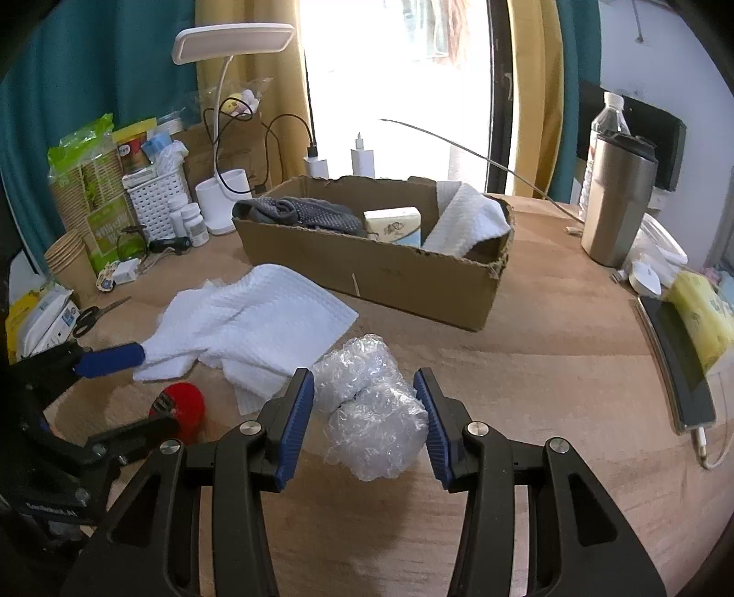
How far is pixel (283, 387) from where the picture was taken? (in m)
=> around 0.191 m
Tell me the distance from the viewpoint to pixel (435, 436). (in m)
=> around 0.082 m
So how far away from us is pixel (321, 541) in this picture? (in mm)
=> around 111 mm
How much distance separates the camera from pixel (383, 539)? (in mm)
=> around 110 mm
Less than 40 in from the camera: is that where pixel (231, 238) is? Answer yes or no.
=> yes
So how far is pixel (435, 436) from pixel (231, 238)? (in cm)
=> around 39.0 cm
